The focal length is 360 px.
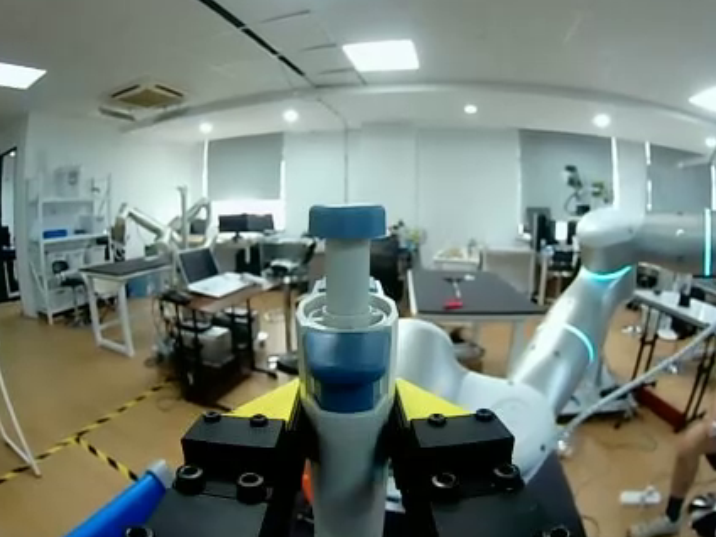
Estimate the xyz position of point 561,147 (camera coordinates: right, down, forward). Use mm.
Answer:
(3119, -1783, 4610)

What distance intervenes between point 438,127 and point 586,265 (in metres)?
4.948

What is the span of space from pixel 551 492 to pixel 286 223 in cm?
547.5

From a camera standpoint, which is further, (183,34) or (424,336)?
(183,34)

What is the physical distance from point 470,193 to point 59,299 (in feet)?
18.696

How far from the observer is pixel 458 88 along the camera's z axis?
329.2 centimetres

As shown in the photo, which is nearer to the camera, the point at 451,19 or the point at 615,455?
the point at 615,455

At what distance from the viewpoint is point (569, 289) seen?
0.507 metres

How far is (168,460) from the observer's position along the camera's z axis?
4.870 feet

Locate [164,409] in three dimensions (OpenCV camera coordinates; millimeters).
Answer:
(-1232, 932, 1950)

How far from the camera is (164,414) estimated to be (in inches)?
74.46

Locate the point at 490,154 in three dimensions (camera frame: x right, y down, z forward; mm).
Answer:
(1969, -1653, 4852)

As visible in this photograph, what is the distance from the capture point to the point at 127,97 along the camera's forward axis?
3.092 metres

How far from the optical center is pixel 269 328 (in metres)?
3.605

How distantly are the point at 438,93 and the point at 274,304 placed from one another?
3.146 m

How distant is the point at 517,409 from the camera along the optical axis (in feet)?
0.971

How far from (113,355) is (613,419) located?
3885 millimetres

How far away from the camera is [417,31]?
2.274 meters

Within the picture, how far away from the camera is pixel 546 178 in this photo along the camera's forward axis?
4.747 meters

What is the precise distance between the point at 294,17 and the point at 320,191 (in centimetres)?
349.4

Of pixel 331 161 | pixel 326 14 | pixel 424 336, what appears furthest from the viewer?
pixel 331 161

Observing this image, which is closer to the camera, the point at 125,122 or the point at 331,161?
the point at 125,122

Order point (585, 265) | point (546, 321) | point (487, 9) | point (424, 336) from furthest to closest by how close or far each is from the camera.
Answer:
point (487, 9), point (585, 265), point (546, 321), point (424, 336)
